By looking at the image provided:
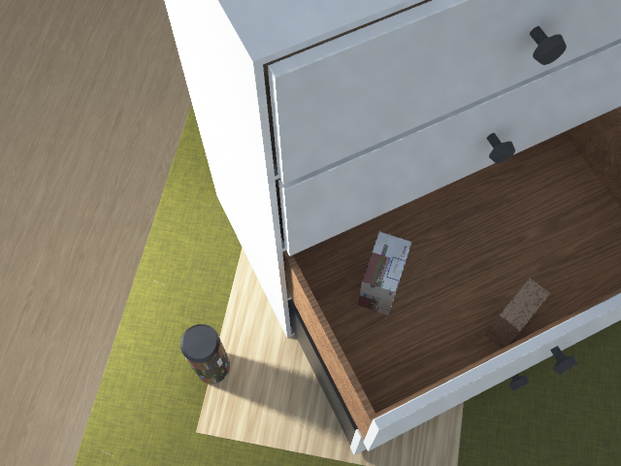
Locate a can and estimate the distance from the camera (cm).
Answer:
(205,353), 93.2 cm

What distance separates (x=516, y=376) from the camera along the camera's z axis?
0.962 m

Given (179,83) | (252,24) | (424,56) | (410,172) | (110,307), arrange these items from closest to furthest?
(252,24), (424,56), (410,172), (110,307), (179,83)

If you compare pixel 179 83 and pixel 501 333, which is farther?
pixel 179 83

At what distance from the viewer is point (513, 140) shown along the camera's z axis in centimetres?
78.5

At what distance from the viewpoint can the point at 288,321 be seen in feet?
3.317

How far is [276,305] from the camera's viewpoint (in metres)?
1.028

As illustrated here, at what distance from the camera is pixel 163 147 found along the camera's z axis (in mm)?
2180

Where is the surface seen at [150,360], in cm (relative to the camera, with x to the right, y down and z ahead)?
(-24.1, 19.3, 106.6)

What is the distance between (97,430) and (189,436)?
0.442 feet

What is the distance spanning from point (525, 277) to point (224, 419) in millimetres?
472

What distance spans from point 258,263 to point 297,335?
0.419 feet

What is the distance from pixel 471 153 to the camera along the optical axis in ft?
2.497

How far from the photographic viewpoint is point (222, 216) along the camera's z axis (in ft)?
3.829

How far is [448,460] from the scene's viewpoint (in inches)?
39.46

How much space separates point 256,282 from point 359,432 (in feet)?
1.107

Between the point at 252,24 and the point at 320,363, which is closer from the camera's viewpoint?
the point at 252,24

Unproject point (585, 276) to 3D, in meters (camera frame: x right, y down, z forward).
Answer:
(0.364, 0.057, 0.933)
